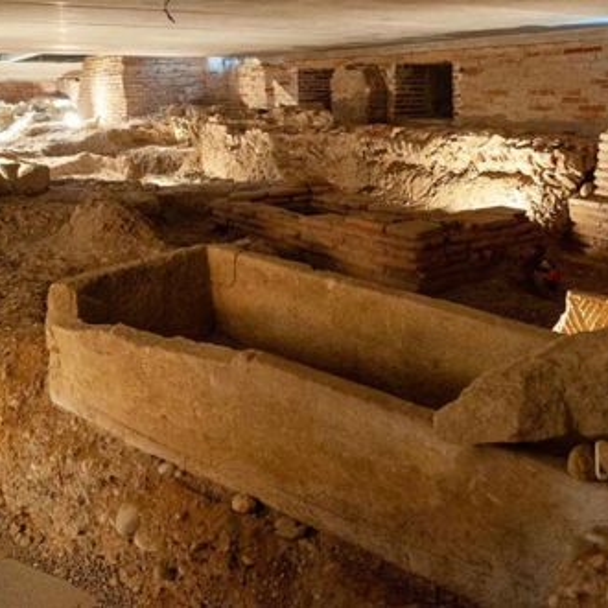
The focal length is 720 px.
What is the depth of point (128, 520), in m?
3.229
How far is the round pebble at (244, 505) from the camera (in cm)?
304.9
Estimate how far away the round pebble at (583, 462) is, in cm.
210.9
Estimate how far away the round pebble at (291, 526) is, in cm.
290.2
